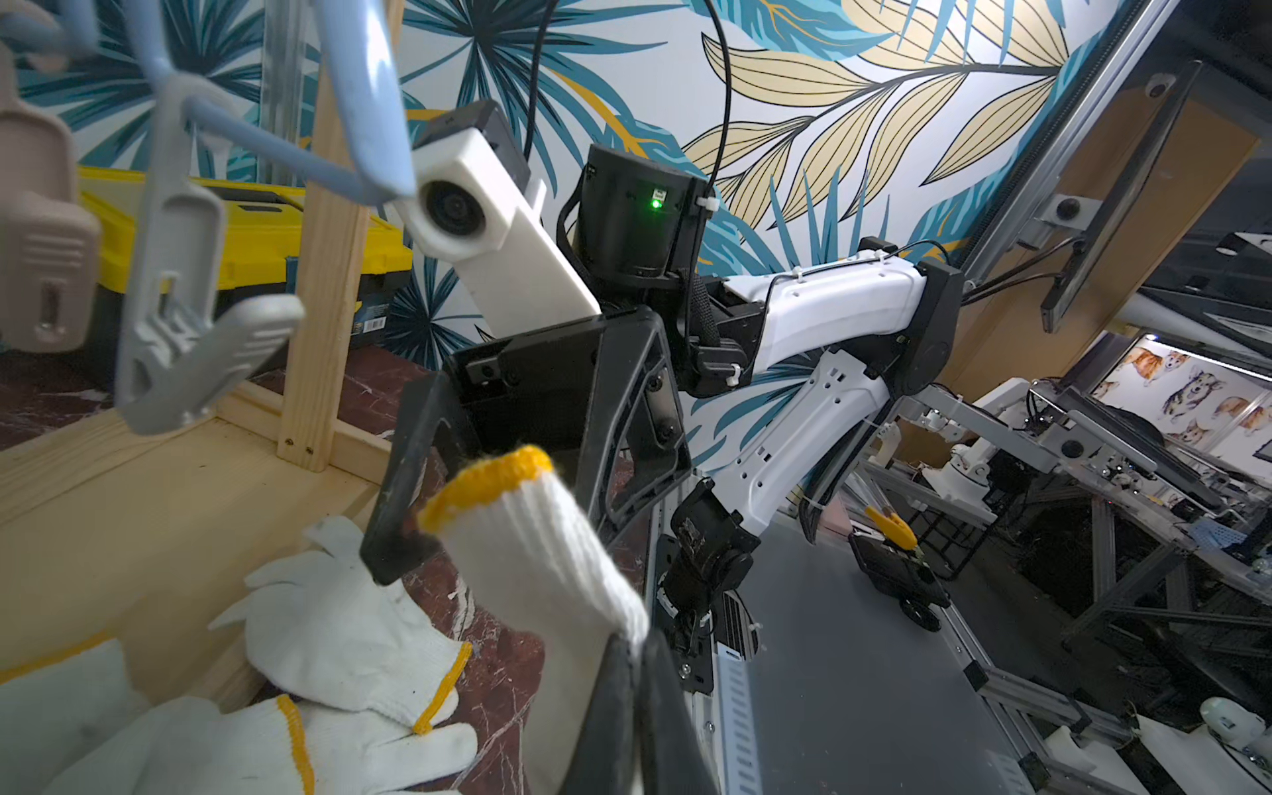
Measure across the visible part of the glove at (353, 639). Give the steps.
Physical size: about 17.1 cm
Edge pixels: (268, 564), (436, 711)
Apparent size = sqrt((436 - 268)^2 + (711 - 564)^2) = 223 px
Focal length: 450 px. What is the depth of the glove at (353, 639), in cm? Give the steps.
Depth = focal length * physical size / apparent size = 450 * 17.1 / 223 = 34.5 cm
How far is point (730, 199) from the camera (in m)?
0.657
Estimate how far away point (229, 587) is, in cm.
35.6
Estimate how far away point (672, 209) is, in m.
0.237
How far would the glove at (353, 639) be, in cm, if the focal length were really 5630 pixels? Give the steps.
Depth = focal length * physical size / apparent size = 5630 * 17.1 / 223 = 431.7 cm
